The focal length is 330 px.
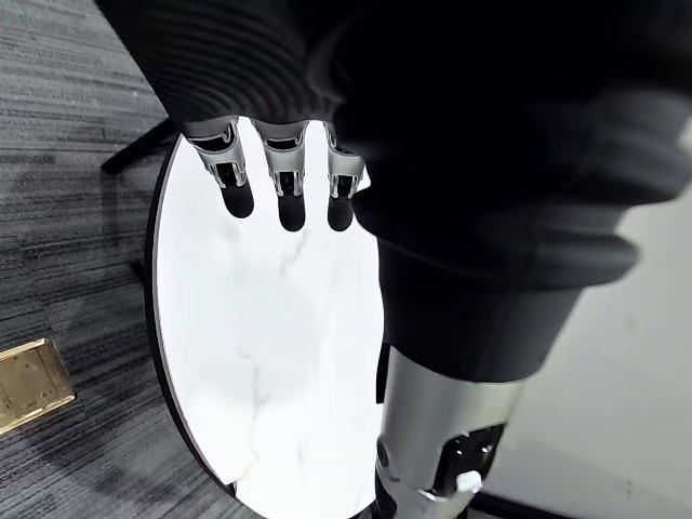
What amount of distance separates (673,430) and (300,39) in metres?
1.153

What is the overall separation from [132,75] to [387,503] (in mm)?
904

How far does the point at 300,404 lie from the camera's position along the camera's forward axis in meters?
0.439

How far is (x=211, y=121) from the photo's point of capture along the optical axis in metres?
0.112

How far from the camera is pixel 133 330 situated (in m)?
0.674

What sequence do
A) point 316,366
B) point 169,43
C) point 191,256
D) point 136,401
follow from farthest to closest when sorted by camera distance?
point 136,401, point 316,366, point 191,256, point 169,43

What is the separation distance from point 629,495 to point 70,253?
4.682ft

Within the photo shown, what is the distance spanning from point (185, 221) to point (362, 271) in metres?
0.312

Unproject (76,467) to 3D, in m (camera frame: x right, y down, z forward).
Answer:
(-0.506, 0.359, 0.590)

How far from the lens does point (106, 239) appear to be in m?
0.646

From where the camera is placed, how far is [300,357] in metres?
0.444

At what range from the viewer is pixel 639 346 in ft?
2.570

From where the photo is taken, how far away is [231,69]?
73 mm

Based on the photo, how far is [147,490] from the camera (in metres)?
0.686

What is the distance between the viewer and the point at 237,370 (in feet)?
1.184

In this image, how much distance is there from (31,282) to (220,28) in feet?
2.386

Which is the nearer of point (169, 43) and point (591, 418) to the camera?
point (169, 43)

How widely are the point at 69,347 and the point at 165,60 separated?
0.728 m

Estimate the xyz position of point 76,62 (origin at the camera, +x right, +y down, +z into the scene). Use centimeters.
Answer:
(-52.9, -39.7, 61.4)

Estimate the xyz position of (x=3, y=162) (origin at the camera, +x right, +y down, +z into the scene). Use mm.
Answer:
(-581, -179, 532)

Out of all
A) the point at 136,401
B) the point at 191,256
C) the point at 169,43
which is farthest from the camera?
the point at 136,401

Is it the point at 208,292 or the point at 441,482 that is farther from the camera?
the point at 208,292

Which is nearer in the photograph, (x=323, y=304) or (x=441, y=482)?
(x=441, y=482)
